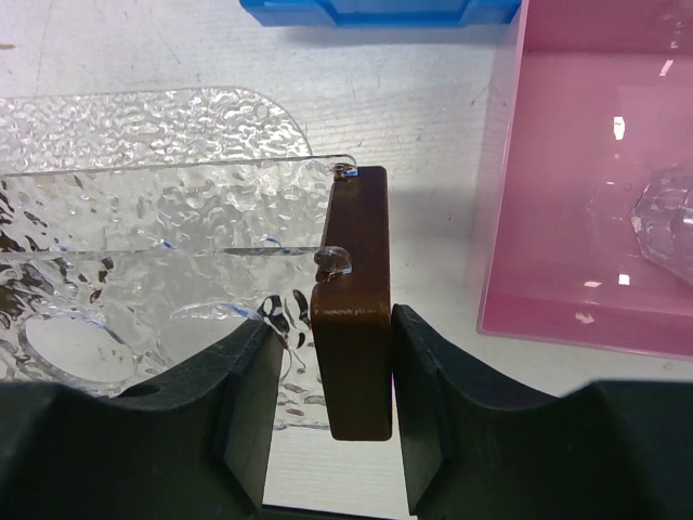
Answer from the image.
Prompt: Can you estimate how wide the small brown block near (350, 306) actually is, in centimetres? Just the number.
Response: 1.9

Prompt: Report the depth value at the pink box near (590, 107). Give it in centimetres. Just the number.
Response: 23.6

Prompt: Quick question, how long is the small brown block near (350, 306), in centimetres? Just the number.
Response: 8.5

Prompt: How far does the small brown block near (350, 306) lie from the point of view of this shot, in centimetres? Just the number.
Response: 10.4

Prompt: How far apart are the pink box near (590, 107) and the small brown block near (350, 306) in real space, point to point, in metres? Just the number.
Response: 0.213

